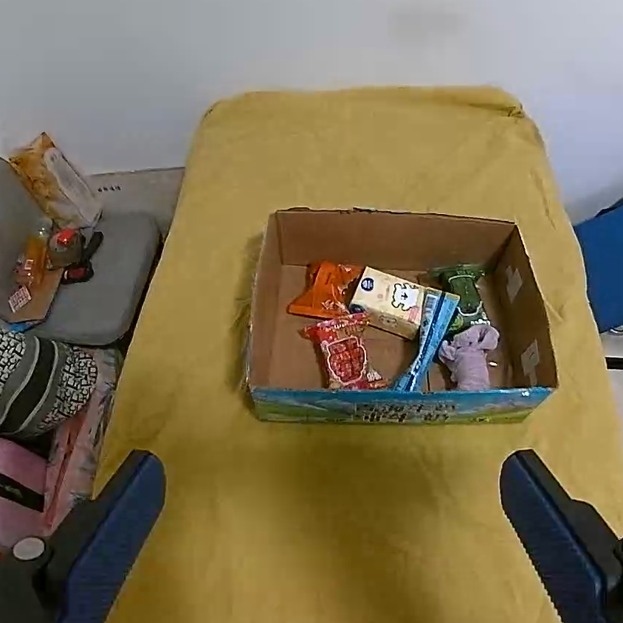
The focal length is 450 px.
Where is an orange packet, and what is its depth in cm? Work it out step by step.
Pixel: (324, 297)
Edges: (313, 318), (334, 263)
Span in pixels = √((334 - 313)² + (318 - 263)²) = 59 px
Actual span ≈ 7.8 cm
Distance from the camera = focal length · actual span / span in pixels = 450 · 7.8 / 59 = 59.5 cm
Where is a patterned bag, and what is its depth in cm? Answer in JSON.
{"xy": [25, 375], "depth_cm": 78.2}
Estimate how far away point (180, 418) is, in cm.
53.1
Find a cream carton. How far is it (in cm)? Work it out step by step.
Pixel: (394, 301)
Edges: (355, 289), (422, 316)
Span in pixels = √((422 - 355)² + (316 - 289)²) = 72 px
Actual span ≈ 9.2 cm
Distance from the camera = focal length · actual span / span in pixels = 450 · 9.2 / 72 = 57.5 cm
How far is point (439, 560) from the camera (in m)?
0.438
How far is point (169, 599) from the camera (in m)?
0.409
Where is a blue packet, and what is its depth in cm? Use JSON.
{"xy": [427, 345], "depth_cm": 54.5}
